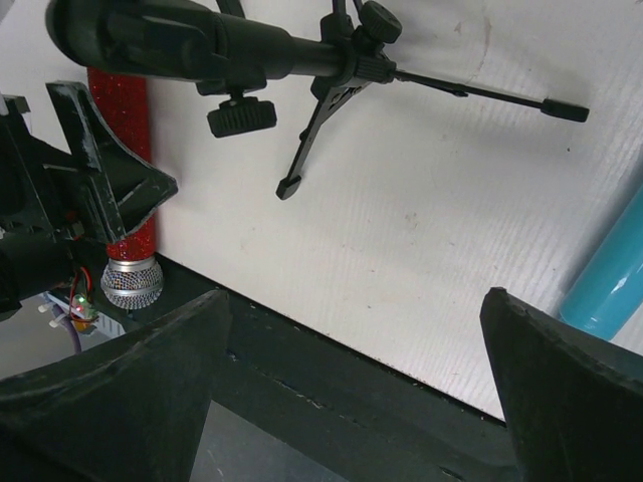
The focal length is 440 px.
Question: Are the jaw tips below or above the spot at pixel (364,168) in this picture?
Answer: Below.

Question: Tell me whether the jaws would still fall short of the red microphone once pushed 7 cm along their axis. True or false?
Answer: True.

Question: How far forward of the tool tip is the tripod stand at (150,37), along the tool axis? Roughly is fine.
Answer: 1 cm.

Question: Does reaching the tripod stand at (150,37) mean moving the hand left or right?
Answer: Left.

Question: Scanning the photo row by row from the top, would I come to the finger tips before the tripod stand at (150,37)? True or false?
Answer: False.

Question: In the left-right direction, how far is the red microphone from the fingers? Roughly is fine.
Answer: Left: 20 cm.

